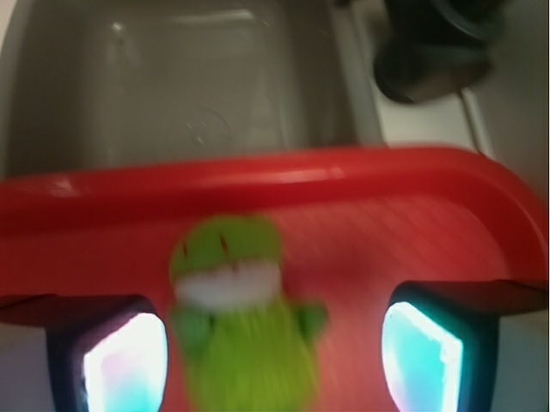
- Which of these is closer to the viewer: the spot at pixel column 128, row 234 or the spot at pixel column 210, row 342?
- The spot at pixel column 210, row 342
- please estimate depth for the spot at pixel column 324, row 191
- 0.111 m
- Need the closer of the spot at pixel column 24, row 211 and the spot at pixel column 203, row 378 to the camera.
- The spot at pixel column 203, row 378
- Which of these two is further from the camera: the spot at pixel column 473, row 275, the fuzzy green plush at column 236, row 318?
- The spot at pixel column 473, row 275
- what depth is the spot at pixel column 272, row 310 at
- 0.079 m
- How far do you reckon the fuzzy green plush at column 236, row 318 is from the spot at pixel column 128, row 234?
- 0.058 m
